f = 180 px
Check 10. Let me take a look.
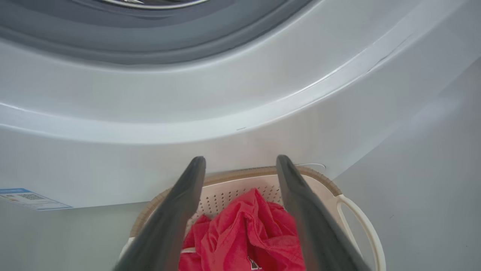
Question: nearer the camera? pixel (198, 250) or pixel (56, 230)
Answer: Pixel (198, 250)

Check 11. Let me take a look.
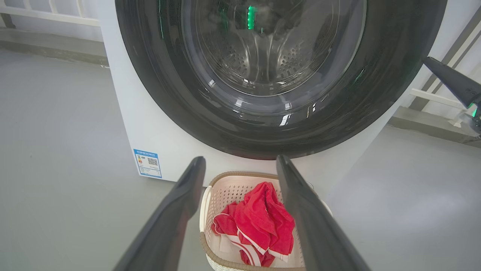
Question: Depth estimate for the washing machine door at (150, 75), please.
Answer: 14.1 in

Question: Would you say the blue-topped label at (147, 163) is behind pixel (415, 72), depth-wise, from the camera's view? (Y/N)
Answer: Y

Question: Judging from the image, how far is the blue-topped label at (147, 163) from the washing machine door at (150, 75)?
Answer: 12.5 in

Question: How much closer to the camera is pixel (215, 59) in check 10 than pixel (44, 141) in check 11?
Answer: 20.2 in

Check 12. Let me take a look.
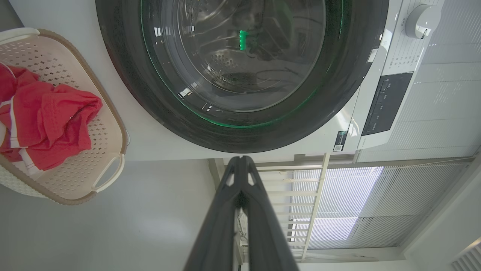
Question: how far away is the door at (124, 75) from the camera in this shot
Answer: 14.3 in

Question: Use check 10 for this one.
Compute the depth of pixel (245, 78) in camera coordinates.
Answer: 7.1 in

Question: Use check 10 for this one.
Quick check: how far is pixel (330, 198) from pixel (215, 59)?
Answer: 9.1 in

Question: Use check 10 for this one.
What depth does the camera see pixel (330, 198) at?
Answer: 10.0 in

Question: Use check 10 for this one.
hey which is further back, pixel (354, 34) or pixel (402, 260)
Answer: Pixel (402, 260)

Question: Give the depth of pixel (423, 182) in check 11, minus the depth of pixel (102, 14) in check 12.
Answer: 23.6 in

